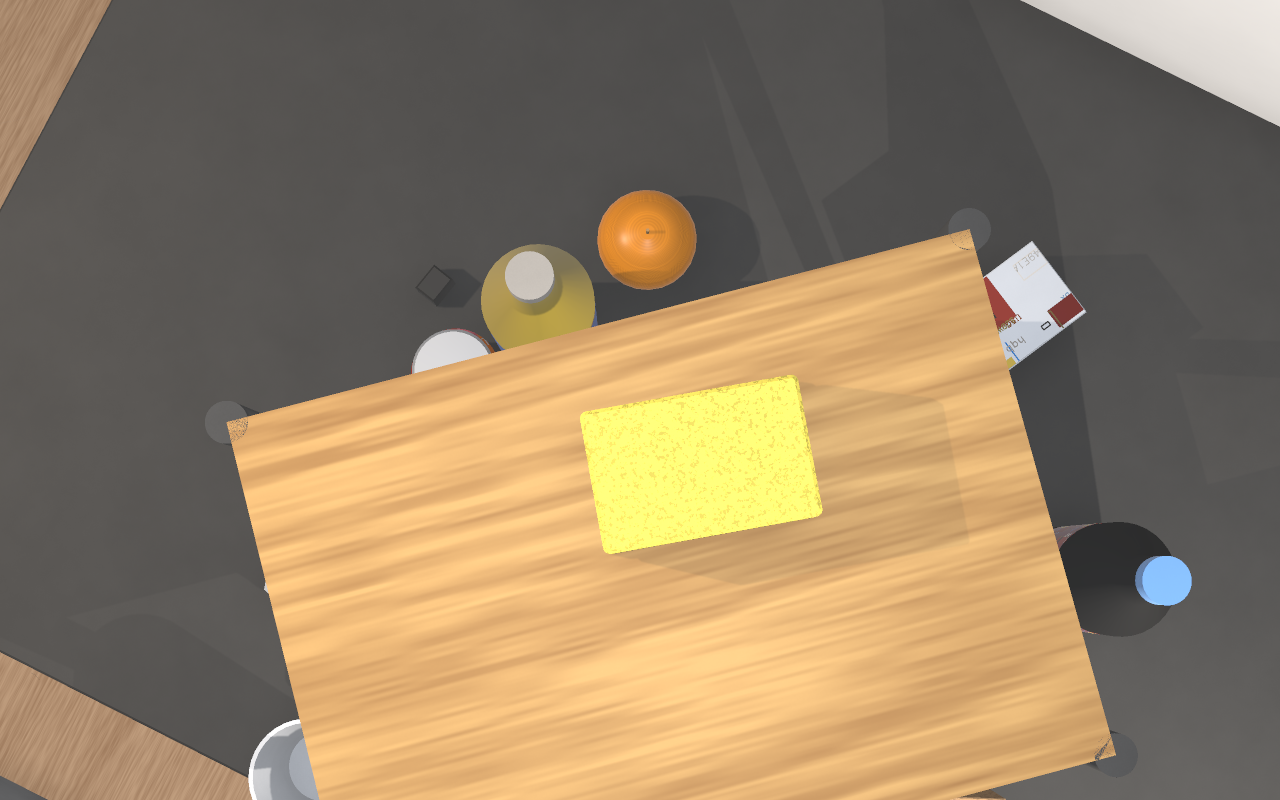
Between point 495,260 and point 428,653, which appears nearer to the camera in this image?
point 428,653

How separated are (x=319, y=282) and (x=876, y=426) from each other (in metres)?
0.649

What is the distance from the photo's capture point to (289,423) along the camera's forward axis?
3.249 feet

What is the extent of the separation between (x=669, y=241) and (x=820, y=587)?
0.522 metres

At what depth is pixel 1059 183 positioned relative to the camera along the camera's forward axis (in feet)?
5.024

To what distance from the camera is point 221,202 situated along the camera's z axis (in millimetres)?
1525

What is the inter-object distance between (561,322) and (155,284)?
1.270 feet

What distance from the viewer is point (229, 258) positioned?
1522 millimetres

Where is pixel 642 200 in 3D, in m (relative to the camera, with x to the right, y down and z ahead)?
(0.002, -0.147, 1.467)

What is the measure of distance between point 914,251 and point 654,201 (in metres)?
0.489

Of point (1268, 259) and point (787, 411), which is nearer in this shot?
point (787, 411)

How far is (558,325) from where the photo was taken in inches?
51.30

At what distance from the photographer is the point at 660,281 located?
1.474m

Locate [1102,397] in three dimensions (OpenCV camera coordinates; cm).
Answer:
(35.2, -0.2, 151.8)

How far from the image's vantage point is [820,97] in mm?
1535

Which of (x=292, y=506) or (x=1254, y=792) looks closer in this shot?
(x=292, y=506)

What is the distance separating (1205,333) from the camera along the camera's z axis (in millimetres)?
1522

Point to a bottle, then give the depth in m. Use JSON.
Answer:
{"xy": [536, 296], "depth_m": 1.218}
